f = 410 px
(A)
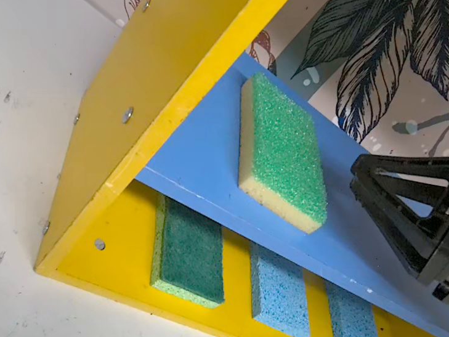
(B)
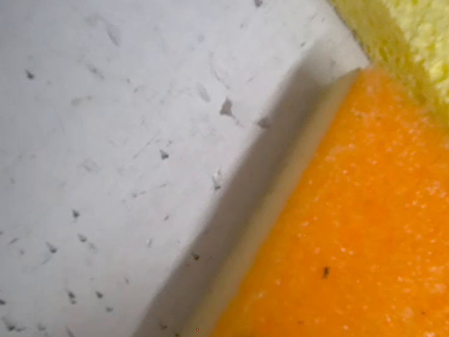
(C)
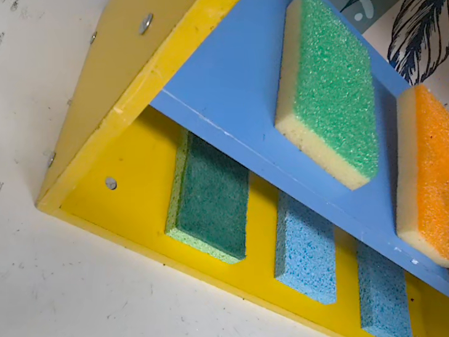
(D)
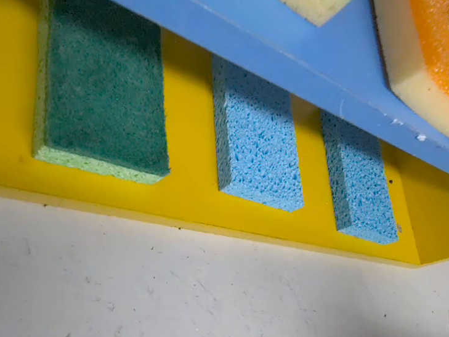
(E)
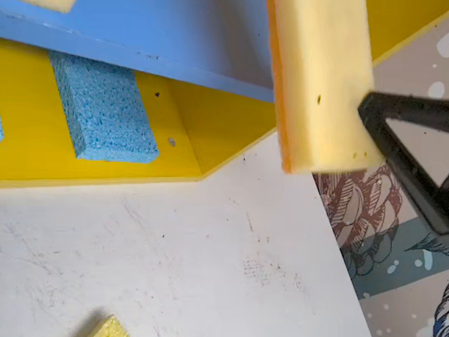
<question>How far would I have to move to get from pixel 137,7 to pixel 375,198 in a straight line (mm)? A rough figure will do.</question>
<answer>568 mm</answer>
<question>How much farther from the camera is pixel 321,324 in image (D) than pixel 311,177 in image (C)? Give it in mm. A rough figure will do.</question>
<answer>78 mm</answer>
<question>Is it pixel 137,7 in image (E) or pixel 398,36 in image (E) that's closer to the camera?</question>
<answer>pixel 137,7 in image (E)</answer>
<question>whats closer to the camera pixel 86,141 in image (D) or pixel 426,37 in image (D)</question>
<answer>pixel 426,37 in image (D)</answer>
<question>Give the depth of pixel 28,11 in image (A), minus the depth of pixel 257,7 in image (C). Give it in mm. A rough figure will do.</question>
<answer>180 mm</answer>
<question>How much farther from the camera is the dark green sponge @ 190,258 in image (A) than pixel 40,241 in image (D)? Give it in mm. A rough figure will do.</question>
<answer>174 mm</answer>
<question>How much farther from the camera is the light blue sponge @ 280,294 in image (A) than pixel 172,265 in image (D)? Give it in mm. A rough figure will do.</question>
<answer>195 mm</answer>
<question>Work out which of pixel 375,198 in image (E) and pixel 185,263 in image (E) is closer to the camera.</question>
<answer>pixel 185,263 in image (E)</answer>
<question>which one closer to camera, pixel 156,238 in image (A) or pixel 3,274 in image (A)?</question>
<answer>pixel 3,274 in image (A)</answer>
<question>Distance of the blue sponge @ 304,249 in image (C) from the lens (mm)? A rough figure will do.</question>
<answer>413 mm</answer>
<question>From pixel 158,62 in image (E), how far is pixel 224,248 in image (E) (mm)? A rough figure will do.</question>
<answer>249 mm</answer>
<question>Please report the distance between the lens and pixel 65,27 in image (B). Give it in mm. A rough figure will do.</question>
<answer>96 mm</answer>
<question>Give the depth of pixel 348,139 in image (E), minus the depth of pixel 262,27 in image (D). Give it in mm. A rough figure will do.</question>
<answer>99 mm</answer>
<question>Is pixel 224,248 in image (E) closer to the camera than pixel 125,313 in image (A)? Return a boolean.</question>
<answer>false</answer>
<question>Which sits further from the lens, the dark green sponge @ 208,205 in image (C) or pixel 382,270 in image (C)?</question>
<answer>pixel 382,270 in image (C)</answer>
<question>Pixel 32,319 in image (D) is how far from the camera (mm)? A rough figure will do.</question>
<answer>186 mm</answer>
